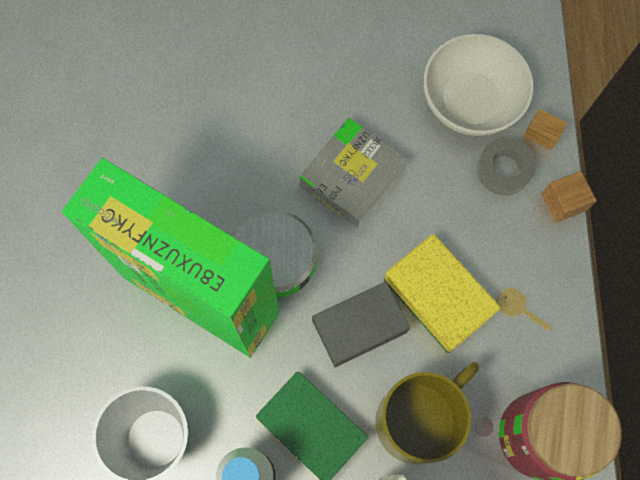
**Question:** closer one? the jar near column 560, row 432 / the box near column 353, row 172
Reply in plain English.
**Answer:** The jar is the nearer one.

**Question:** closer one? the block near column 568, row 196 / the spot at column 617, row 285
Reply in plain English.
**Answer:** The block near column 568, row 196 is the nearer one.

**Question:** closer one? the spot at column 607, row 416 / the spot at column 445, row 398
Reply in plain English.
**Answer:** The spot at column 607, row 416 is the nearer one.

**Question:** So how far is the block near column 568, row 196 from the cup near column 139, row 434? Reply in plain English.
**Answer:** Best guess: 48.9 centimeters.

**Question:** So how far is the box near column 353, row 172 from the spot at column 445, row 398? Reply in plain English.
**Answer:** My estimate is 24.6 centimeters.

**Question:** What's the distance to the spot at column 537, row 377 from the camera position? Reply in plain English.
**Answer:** I'd estimate 80.9 centimeters.

